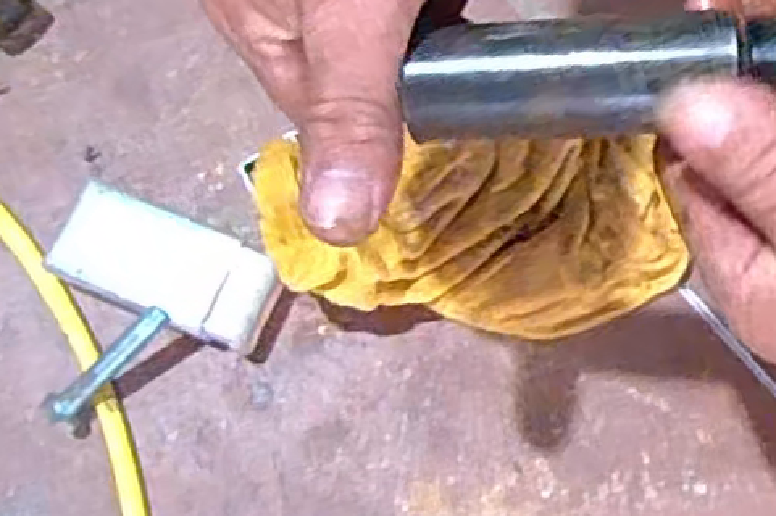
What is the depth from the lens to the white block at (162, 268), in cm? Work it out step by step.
Edges: (64, 225), (270, 310)
True span across the line of sight ≈ 9.4 cm
Span in pixels = sqrt((270 - 64)^2 + (310 - 225)^2) = 223 px
Focal length ≈ 1010 px
Depth = focal length * true span / span in pixels = 1010 * 9.4 / 223 = 42.6 cm
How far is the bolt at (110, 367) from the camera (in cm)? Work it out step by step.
Edges: (159, 308), (69, 431)
True span across the line of sight ≈ 6.2 cm
Span in pixels = sqrt((159 - 69)^2 + (431 - 308)^2) = 152 px
Depth = focal length * true span / span in pixels = 1010 * 6.2 / 152 = 41.2 cm
